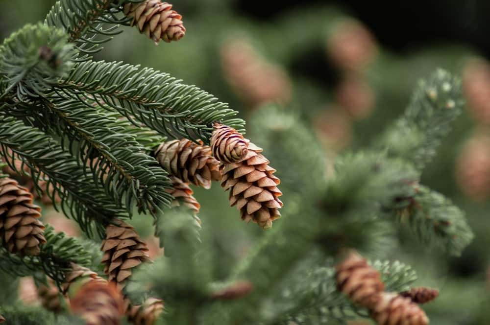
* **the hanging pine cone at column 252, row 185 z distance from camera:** 38.5 cm
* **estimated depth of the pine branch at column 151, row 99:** 40.6 cm
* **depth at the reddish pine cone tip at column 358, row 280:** 38.5 cm
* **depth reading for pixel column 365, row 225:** 35.6 cm
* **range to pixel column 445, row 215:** 48.7 cm
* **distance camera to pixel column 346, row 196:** 35.4 cm
